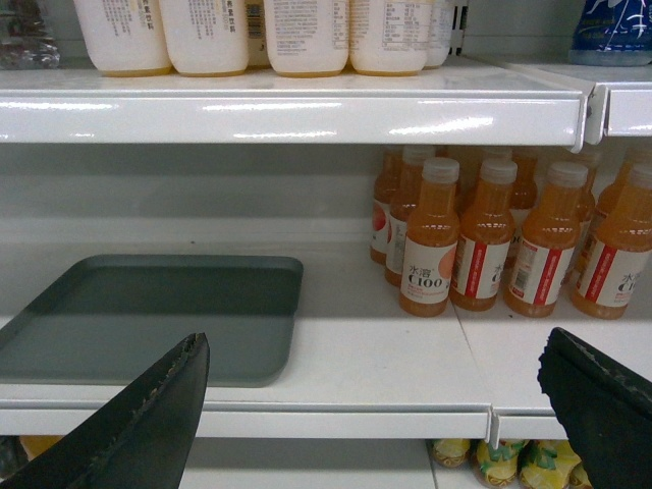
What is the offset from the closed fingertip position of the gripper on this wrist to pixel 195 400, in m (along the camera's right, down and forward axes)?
(-0.040, 0.011, -0.010)

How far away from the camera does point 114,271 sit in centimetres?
61.0

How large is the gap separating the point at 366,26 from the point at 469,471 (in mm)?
626

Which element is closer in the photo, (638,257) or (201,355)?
(201,355)

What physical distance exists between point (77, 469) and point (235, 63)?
1.036 feet

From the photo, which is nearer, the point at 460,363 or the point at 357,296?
the point at 460,363

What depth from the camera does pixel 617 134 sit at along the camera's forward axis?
0.817 ft

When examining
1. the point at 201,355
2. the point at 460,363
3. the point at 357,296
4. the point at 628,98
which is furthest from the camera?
the point at 357,296

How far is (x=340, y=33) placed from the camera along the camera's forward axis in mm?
300

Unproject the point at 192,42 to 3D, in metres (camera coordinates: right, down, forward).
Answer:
(-0.105, -0.156, 0.306)

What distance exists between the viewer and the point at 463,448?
60.8cm

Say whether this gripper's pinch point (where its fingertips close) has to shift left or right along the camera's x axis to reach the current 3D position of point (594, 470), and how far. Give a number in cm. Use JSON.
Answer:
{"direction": "right", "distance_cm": 4.4}

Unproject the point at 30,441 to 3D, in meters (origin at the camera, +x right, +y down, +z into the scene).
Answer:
(-0.401, 0.256, 0.541)

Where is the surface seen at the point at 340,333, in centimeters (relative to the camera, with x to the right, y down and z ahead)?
(1.1, 10.1, 49.1)

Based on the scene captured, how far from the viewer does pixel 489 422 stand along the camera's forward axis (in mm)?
392

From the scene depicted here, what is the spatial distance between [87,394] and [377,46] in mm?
424

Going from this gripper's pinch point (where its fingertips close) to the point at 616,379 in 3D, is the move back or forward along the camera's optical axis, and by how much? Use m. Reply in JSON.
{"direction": "back", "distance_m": 0.021}

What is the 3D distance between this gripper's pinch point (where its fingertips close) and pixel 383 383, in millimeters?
343

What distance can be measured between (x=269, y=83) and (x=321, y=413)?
29.7cm

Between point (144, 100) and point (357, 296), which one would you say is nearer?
point (144, 100)

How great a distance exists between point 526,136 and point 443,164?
0.19 metres

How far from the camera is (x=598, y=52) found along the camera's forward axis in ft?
1.28

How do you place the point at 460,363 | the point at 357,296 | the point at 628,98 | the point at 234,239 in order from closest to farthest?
the point at 628,98, the point at 460,363, the point at 357,296, the point at 234,239

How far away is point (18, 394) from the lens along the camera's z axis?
16.06 inches

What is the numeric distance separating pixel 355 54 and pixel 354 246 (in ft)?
1.27

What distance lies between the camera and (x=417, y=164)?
50.4cm

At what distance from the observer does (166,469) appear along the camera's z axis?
0.08 m
